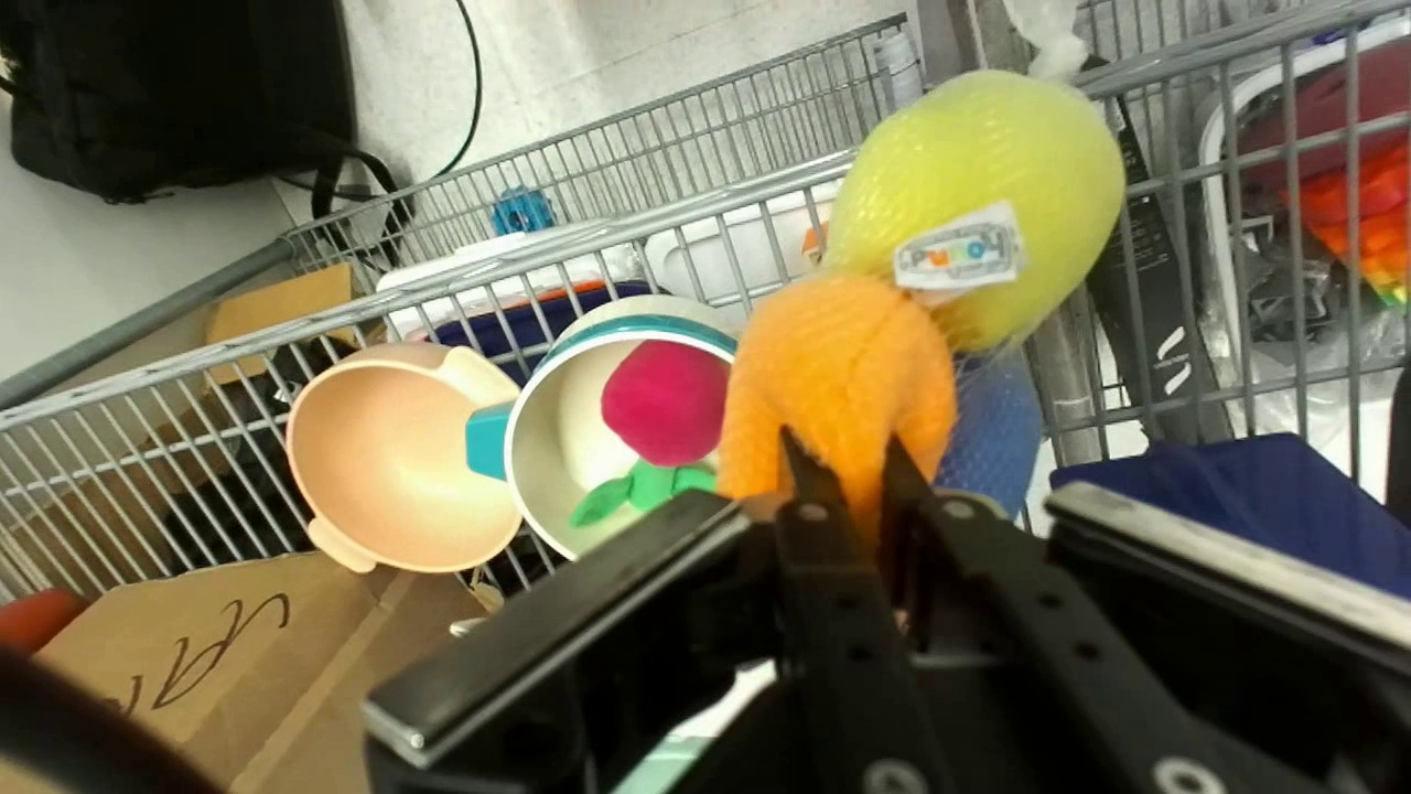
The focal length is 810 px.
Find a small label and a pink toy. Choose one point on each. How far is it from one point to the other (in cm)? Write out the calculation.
Small label: pixel (962, 257), depth ≈ 16.7 cm
Pink toy: pixel (664, 389), depth ≈ 35.0 cm
Offset in the image plane ≈ 7.5 cm
Depth offset = 35.0 − 16.7 = 18.3 cm
Total distance = √(offset in the image plane² + depth offset²) = √(7.5² + 18.3²) = 19.8 cm
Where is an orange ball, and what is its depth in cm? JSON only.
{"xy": [840, 373], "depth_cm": 15.5}
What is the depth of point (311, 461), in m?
0.40
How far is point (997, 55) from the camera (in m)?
0.82
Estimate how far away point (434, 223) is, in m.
1.14
